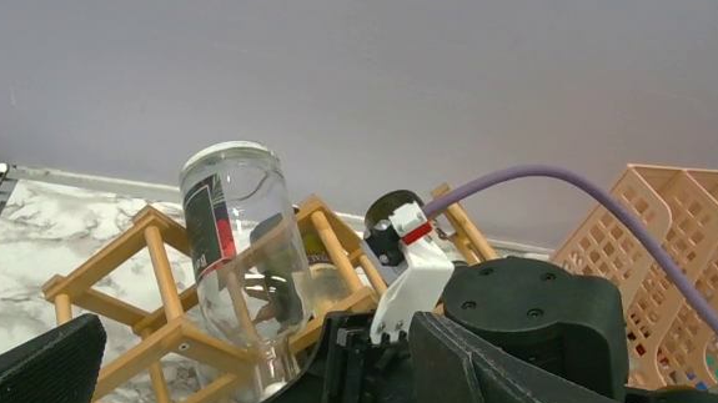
Q: Sideways move to line up with the bottle seen at (252, 275), please. Report lengths in cm.
A: left 1.3 centimetres
